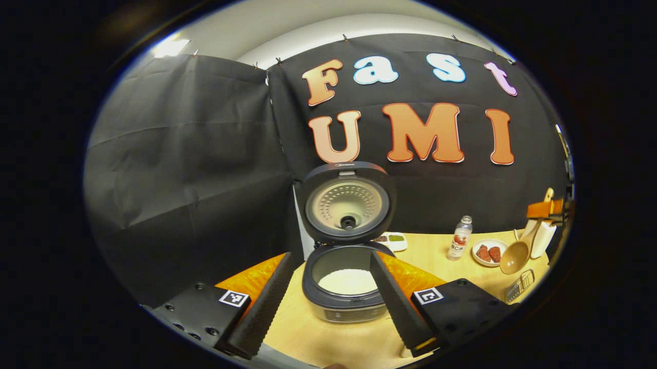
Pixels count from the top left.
<question>From the camera, how far is the spot at pixel (278, 95)?</question>
<answer>I'd estimate 1033 mm.</answer>
<question>Depth of the spot at pixel (298, 145) from the viewer?</question>
<answer>Maybe 1067 mm.</answer>
<question>Say the depth of the spot at pixel (314, 193).</question>
<answer>The camera is 375 mm from the spot at pixel (314, 193).</answer>
<question>Of the two, the wooden desk @ (436, 256) and the rice cooker @ (348, 287), which one is farther back?</question>
<answer>The wooden desk is farther.</answer>
<question>Do you think the spot at pixel (292, 66) or the spot at pixel (222, 272) is closer to the camera?</question>
<answer>That would be the spot at pixel (222, 272).</answer>
